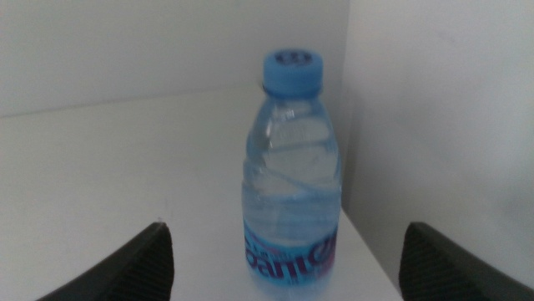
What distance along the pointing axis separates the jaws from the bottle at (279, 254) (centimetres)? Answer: 9.7
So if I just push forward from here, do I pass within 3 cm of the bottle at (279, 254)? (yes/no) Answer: No.
